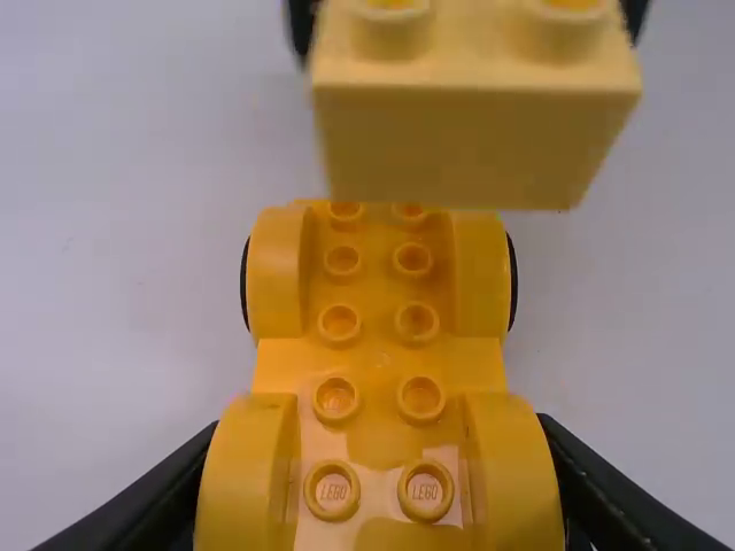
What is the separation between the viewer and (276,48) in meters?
0.20

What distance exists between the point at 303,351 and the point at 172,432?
4.9 cm

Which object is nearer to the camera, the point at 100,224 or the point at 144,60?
the point at 100,224

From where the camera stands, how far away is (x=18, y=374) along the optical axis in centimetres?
12.8

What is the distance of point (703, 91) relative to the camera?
0.16m

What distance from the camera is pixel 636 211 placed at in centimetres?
13.6

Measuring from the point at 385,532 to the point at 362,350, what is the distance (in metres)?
0.03

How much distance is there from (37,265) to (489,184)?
0.16 meters

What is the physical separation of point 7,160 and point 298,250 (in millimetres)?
167

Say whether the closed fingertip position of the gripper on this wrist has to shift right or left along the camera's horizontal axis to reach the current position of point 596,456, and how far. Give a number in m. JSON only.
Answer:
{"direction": "right", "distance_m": 0.035}

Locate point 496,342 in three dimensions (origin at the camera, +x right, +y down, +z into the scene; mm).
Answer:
(25, 13, 95)

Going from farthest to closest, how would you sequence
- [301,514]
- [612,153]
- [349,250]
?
[612,153] > [349,250] > [301,514]

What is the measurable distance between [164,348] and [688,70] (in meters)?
0.21

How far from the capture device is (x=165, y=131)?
0.18 meters

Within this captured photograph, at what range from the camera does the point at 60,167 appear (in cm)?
17.6

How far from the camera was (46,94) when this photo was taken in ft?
0.67

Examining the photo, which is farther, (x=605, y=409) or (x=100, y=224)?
(x=100, y=224)

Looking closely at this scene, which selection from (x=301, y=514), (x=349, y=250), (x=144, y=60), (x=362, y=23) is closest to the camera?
(x=362, y=23)

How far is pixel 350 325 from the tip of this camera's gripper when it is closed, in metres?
0.03

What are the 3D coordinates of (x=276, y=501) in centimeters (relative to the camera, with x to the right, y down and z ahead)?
(-1.6, 3.6, 7.2)

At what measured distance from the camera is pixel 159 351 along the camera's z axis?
127mm

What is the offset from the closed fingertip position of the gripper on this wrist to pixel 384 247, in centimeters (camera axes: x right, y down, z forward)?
(0.1, -4.2, 1.2)

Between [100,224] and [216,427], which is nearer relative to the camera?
[216,427]

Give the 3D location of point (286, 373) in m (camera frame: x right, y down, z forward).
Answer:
(-0.019, 0.019, 0.091)

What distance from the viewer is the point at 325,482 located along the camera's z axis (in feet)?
0.26

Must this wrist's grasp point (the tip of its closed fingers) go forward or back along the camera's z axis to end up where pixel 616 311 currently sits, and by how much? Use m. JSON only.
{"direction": "forward", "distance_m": 0.024}

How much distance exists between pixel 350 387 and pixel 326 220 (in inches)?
1.66
